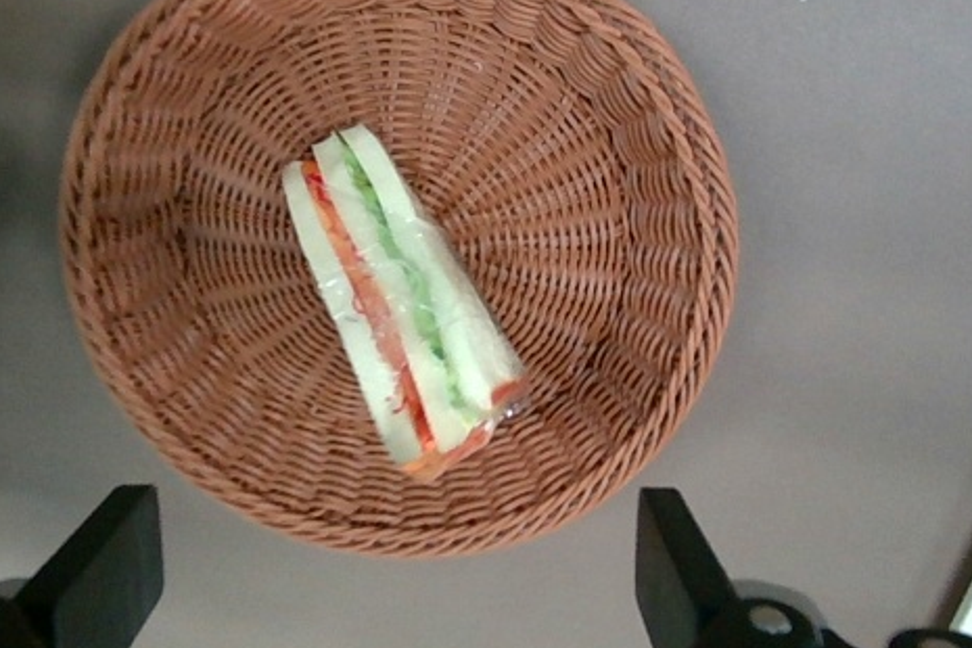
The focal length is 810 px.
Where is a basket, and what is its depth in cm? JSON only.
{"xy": [187, 101], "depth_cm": 36.5}
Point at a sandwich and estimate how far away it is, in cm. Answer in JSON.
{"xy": [396, 304], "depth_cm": 31.3}
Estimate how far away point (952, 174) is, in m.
0.379
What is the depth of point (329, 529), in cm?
38.7
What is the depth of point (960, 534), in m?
0.435
